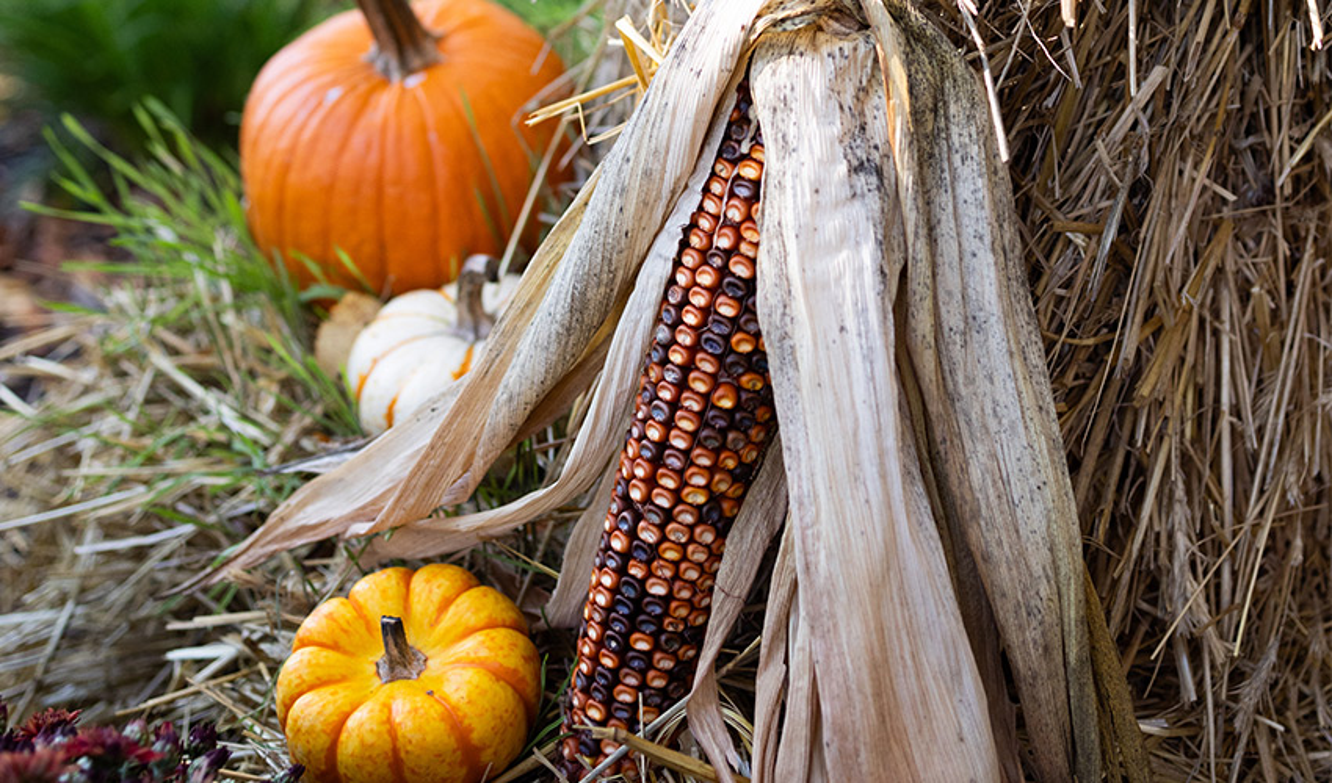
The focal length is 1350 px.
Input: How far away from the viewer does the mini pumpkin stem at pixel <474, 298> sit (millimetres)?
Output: 495 mm
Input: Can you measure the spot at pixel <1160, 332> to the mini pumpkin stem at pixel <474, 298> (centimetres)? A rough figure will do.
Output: 24 cm
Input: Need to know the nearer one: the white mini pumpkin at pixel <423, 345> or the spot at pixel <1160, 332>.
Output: The spot at pixel <1160, 332>
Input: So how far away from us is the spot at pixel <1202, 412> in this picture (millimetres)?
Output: 412 mm
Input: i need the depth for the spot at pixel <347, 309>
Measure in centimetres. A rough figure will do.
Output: 55 cm
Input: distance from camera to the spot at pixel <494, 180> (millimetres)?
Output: 547 mm
